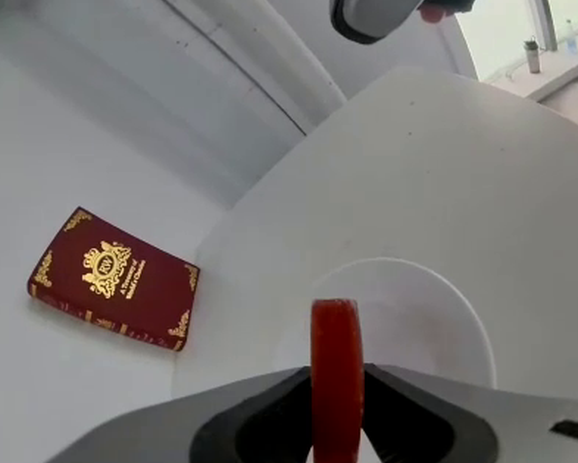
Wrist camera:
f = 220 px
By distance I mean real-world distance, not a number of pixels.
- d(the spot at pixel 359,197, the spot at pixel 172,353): 16.2 in.
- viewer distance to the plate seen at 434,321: 3.9 in.
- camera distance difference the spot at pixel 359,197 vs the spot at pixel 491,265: 4.6 in.
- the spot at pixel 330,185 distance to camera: 10.2 in.
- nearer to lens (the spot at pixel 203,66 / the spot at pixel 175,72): The spot at pixel 203,66.
